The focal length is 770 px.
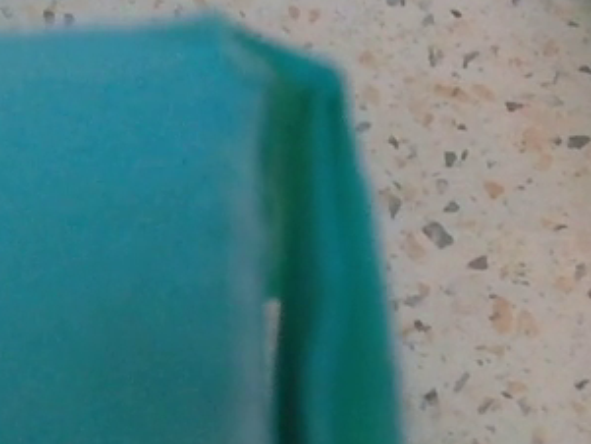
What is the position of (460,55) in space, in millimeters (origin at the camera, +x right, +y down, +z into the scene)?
(27, -27, 129)

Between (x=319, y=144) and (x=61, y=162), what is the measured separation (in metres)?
0.041

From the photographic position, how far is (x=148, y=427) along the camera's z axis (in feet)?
0.338

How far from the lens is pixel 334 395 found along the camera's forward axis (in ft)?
0.374

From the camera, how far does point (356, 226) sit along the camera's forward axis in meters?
0.122

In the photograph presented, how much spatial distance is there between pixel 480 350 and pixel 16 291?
70mm

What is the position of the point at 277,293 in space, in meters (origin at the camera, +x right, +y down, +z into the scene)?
(-0.003, 0.011, 0.117)

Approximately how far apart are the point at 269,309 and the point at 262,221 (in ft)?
0.045

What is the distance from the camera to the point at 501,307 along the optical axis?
0.397 ft

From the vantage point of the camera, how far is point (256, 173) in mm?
121

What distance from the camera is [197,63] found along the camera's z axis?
0.125m

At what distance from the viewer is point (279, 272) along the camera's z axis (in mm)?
118

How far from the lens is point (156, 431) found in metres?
0.103

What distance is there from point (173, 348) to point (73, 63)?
0.164 feet

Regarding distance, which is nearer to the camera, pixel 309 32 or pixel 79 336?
pixel 79 336

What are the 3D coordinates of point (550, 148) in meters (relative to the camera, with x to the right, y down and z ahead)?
(0.041, -0.012, 0.127)

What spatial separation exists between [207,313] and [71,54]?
0.049m

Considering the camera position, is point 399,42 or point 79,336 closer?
point 79,336

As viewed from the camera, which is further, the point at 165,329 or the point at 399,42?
the point at 399,42

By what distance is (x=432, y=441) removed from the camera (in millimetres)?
116

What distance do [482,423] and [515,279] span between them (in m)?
0.023
